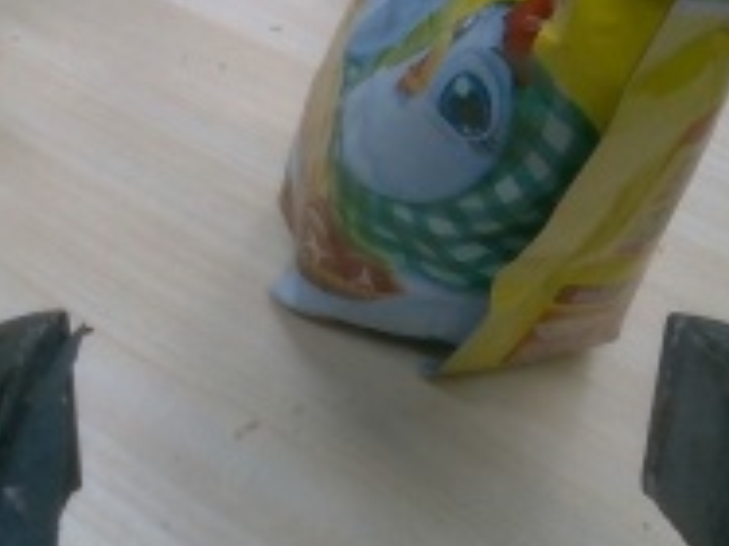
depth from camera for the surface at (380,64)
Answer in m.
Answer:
~0.148 m.
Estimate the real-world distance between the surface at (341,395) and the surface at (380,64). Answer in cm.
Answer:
~7.1 cm.
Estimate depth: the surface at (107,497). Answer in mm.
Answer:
~155 mm.
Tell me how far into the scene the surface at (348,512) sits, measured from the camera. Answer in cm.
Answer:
~16.3 cm.
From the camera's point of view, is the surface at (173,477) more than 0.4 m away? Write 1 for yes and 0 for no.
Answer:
0
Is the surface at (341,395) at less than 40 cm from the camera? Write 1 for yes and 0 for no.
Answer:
1
